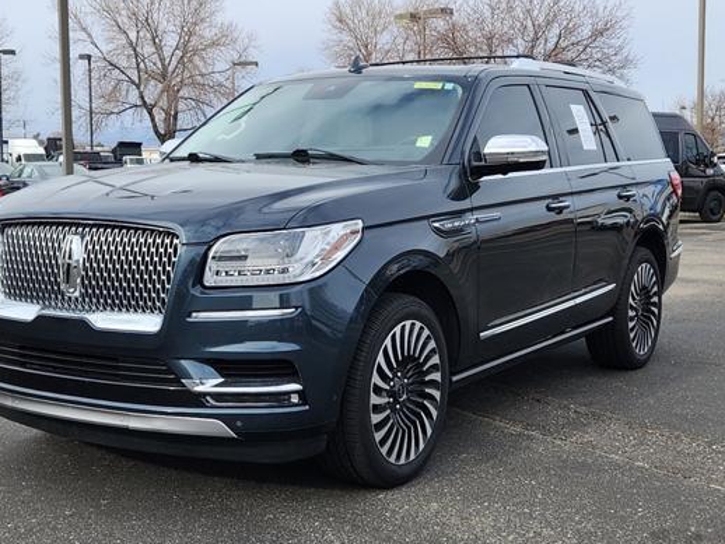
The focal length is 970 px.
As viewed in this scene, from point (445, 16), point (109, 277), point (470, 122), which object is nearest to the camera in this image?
point (109, 277)

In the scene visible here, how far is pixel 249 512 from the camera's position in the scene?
12.6ft

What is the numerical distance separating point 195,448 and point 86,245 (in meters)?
0.89

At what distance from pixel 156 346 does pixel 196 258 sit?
36 cm

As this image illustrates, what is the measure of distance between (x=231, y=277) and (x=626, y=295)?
3440 millimetres

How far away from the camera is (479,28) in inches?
1342

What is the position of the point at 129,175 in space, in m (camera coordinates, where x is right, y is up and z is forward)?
(-1.08, 0.45, 4.50)

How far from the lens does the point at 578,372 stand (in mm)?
6514

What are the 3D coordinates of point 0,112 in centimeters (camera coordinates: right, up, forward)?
(-1763, 777, 4716)

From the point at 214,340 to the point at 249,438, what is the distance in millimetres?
399

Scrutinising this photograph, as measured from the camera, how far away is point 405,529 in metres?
3.70

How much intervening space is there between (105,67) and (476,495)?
4911cm

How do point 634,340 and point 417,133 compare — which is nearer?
point 417,133

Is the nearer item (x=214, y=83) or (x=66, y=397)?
(x=66, y=397)

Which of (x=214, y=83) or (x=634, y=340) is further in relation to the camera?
(x=214, y=83)

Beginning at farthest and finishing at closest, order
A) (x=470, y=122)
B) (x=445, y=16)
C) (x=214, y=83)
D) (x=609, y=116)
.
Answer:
(x=214, y=83)
(x=445, y=16)
(x=609, y=116)
(x=470, y=122)

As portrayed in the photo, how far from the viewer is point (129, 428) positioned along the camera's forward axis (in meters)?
3.63

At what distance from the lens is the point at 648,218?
646 cm

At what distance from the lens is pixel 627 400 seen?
5733mm

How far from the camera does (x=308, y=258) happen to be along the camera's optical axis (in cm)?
366

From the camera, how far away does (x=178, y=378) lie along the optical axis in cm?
357

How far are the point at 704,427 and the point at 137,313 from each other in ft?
10.3

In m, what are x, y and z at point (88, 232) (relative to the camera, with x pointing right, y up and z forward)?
(-1.07, 0.15, 3.77)
